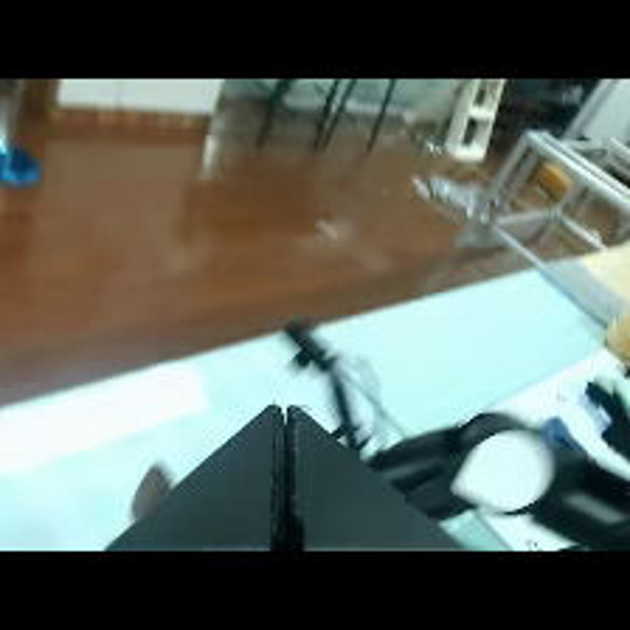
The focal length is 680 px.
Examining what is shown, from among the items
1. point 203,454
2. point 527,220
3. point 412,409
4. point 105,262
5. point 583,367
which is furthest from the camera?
point 527,220

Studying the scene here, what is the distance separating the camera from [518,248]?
403.0 centimetres

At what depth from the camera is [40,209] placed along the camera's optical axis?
96.48 inches

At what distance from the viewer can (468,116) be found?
4687 millimetres

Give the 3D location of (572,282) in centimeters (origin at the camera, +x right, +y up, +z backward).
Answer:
(76.2, 11.9, -184.6)

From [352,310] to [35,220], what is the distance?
1.272m

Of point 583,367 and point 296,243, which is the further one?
point 296,243

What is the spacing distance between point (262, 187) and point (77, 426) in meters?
2.662

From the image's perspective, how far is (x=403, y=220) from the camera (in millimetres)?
3737

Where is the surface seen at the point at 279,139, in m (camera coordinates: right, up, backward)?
(-0.077, 1.066, -3.852)

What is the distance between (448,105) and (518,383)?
12.640ft

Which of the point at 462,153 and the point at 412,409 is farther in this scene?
the point at 462,153

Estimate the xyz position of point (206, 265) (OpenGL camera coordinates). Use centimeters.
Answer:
(-33.5, 23.4, -262.0)

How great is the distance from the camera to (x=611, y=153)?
4301 millimetres

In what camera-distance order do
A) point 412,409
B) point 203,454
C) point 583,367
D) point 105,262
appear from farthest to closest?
point 105,262
point 583,367
point 412,409
point 203,454

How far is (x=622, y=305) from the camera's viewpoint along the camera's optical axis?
1.872 m

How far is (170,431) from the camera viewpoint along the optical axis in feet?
2.750

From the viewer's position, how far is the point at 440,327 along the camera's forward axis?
4.428ft

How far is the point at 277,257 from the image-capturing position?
288.3 cm

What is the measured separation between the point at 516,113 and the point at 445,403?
4382 millimetres

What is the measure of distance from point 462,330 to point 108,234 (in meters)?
1.570

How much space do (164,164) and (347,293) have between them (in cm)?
103.3
